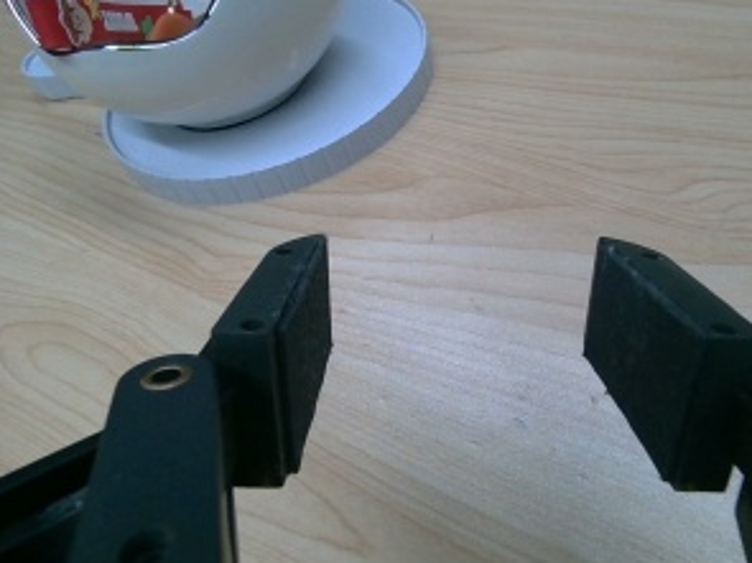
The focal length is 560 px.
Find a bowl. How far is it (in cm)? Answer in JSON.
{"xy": [200, 75], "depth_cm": 20.4}
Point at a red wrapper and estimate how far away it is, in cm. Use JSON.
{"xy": [80, 24], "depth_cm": 20.5}
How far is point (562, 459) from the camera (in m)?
0.151
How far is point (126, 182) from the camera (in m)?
0.264
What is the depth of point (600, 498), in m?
0.143
